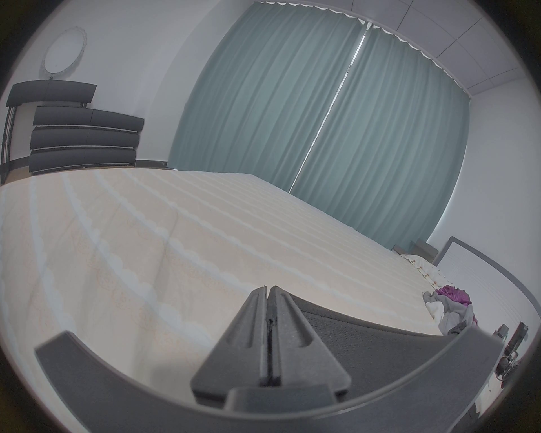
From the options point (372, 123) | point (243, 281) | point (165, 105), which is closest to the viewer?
point (243, 281)

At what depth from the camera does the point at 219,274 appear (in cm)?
16.7

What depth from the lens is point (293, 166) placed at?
134.2cm

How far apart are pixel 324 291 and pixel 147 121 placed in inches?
83.34

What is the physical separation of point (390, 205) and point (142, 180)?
176.6cm

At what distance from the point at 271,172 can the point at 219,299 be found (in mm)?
1373

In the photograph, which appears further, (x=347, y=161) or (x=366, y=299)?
(x=347, y=161)

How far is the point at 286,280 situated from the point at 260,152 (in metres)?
1.392

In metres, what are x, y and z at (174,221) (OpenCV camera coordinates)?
(-0.156, 0.008, 0.214)

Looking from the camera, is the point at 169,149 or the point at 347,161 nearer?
the point at 347,161

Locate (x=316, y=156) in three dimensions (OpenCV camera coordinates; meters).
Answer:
(0.431, -0.555, 1.265)

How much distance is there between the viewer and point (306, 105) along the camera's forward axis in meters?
1.166

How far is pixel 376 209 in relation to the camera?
124.7 cm

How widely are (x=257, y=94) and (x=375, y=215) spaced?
5.638 feet

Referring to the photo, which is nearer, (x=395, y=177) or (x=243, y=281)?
(x=243, y=281)

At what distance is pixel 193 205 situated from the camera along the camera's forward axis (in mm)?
290

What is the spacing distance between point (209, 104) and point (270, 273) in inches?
76.31

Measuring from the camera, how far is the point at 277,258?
255 millimetres

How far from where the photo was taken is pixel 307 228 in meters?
0.511

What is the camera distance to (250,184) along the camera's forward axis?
78.5 centimetres

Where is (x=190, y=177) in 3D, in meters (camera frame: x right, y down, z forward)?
(-0.272, -0.131, 0.451)

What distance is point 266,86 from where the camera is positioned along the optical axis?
47.22 inches

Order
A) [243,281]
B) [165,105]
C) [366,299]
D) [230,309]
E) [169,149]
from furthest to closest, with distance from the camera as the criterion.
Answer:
1. [169,149]
2. [165,105]
3. [366,299]
4. [243,281]
5. [230,309]
